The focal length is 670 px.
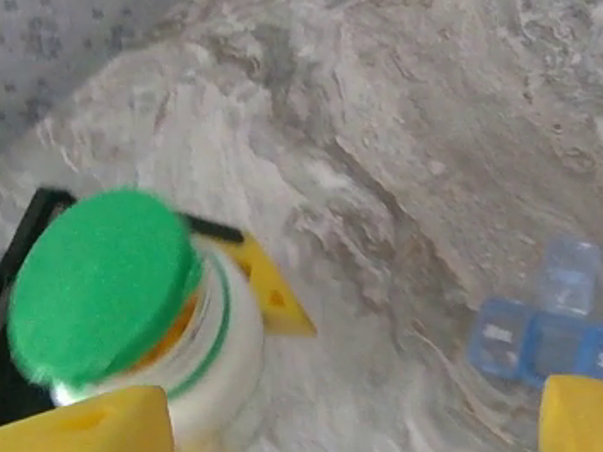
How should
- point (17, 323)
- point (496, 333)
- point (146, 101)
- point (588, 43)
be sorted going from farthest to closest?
1. point (146, 101)
2. point (588, 43)
3. point (496, 333)
4. point (17, 323)

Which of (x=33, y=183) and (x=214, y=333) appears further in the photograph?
(x=33, y=183)

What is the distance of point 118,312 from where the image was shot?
12.7 cm

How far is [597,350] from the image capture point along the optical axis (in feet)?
1.107

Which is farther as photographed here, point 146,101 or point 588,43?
point 146,101

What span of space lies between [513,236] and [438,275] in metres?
0.053

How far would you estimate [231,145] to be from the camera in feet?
1.776

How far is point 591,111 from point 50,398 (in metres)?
0.368

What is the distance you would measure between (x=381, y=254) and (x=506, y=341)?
10.8 centimetres

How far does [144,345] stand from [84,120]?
21.62 inches

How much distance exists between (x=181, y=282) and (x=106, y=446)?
5.0cm

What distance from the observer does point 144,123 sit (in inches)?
23.45

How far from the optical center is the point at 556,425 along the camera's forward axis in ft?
0.290

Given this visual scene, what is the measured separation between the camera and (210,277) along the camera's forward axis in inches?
5.44

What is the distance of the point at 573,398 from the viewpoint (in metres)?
0.083

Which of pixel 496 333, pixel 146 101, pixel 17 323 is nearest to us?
pixel 17 323

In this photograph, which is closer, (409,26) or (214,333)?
(214,333)

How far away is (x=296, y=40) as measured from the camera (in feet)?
1.885

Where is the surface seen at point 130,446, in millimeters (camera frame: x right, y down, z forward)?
(-20, 26, 84)

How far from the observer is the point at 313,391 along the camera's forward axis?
0.414m

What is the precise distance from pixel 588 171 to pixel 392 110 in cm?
15.2

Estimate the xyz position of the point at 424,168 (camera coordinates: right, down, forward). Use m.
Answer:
(0.086, -0.041, 0.459)

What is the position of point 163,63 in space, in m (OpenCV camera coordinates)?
(-0.131, -0.154, 0.630)
